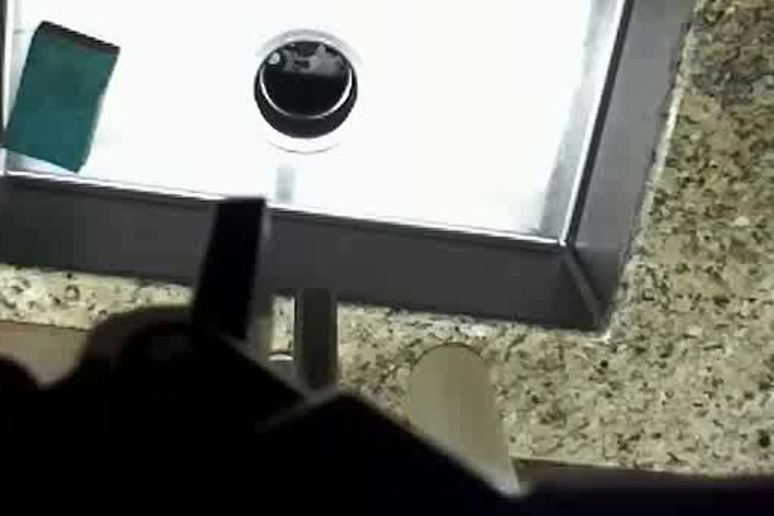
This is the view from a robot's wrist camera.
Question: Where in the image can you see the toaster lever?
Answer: I don't see the toaster lever anywhere in the frame.

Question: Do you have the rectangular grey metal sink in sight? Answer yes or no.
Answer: yes

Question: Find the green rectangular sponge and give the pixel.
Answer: column 62, row 95

